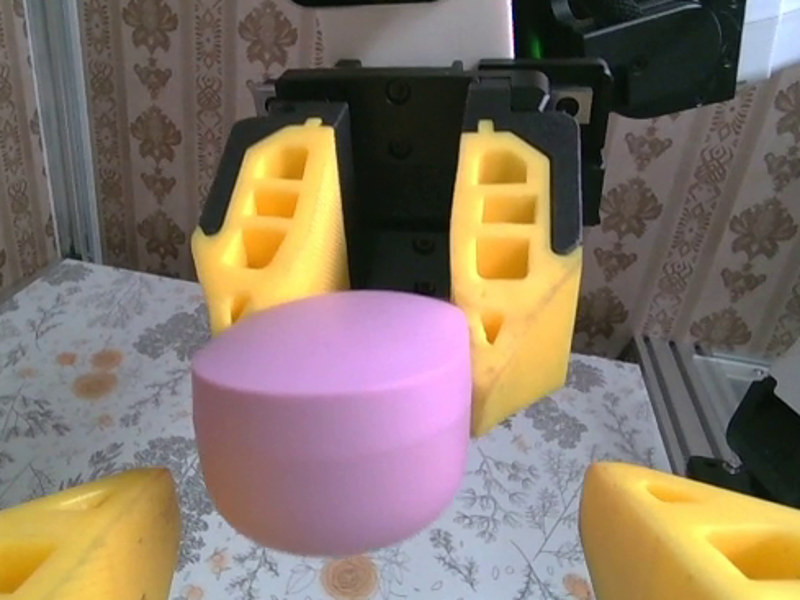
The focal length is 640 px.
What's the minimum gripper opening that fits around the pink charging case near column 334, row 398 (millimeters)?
36mm.
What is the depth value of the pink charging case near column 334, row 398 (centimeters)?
7cm.
